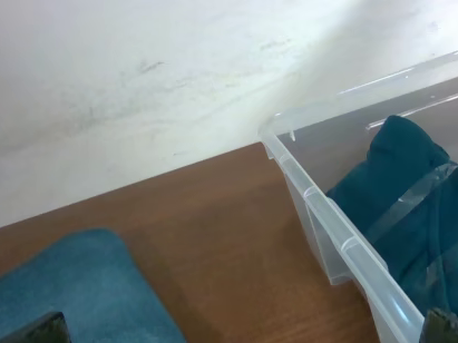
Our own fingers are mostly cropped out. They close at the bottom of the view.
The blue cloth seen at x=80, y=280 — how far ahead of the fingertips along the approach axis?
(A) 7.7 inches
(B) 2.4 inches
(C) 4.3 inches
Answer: A
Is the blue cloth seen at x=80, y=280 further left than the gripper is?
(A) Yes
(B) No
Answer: A
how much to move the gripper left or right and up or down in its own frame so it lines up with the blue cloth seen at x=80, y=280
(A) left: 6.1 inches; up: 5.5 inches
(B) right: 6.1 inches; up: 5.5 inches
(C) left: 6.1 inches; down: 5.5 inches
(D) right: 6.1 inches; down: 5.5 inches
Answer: C
